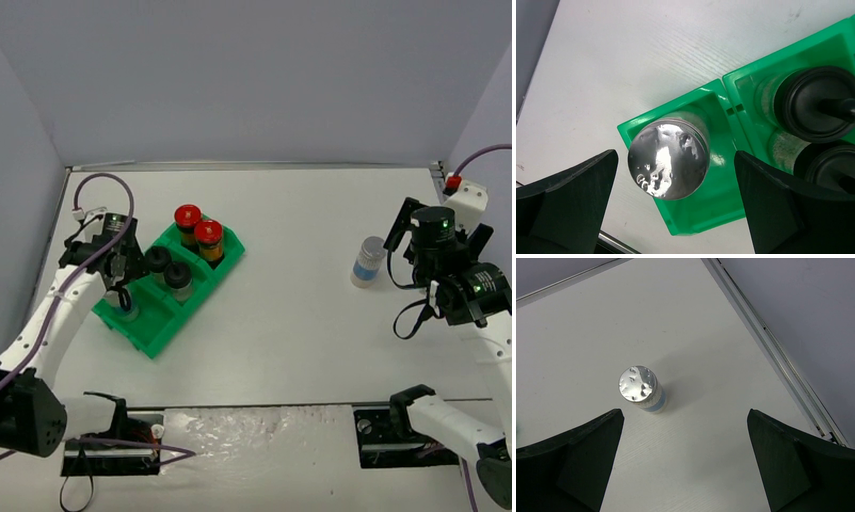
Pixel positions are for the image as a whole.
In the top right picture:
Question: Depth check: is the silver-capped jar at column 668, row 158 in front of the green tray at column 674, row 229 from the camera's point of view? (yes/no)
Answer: yes

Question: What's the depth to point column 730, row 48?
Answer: 26.4 centimetres

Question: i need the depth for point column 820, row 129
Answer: 16.3 centimetres

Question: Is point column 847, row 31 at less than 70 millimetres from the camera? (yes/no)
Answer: no

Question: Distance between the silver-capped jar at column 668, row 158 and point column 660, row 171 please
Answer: 1.1 centimetres

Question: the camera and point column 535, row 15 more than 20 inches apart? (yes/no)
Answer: no

